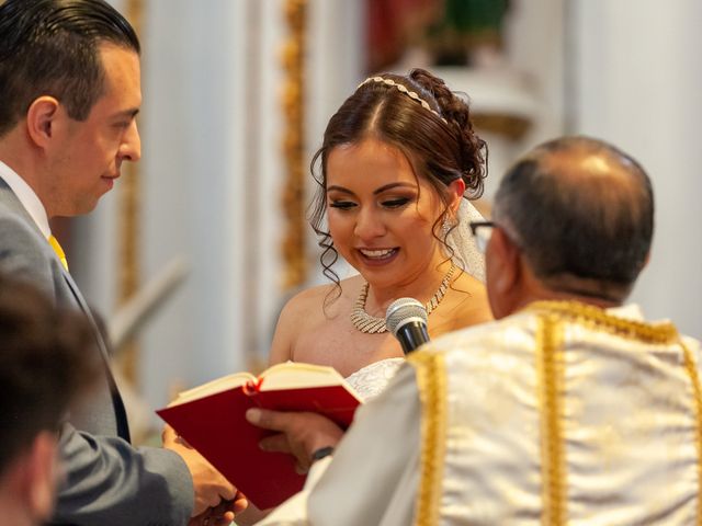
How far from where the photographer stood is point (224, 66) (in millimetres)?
16887

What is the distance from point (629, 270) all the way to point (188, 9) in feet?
45.2

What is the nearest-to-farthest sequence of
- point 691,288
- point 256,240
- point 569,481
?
1. point 569,481
2. point 691,288
3. point 256,240

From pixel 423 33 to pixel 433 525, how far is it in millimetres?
12863

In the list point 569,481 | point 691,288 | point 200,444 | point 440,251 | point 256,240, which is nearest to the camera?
point 569,481

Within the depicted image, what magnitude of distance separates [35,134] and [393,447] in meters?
1.51

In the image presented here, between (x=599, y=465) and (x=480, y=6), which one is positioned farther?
(x=480, y=6)

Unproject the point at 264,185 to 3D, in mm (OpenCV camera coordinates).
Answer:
(-608, -546, 16594)

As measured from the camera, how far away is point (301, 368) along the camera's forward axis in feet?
15.1

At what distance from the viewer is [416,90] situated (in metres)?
6.04

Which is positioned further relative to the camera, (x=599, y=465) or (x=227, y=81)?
(x=227, y=81)

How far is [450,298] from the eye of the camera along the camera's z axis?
19.2ft

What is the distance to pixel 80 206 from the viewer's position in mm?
5529

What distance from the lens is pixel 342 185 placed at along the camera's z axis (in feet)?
18.9

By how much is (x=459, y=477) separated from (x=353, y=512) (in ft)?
0.69

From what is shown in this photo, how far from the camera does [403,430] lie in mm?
4219

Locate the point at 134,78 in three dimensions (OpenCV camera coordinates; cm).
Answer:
(-51, -43, 552)

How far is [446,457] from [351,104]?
1986mm

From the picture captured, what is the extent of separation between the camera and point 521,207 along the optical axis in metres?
4.31

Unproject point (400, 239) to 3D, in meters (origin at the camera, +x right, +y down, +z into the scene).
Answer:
(0.12, -0.06, 5.79)

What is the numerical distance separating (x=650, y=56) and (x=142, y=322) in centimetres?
396

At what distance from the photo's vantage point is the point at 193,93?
57.6ft

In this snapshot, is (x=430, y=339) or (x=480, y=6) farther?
(x=480, y=6)
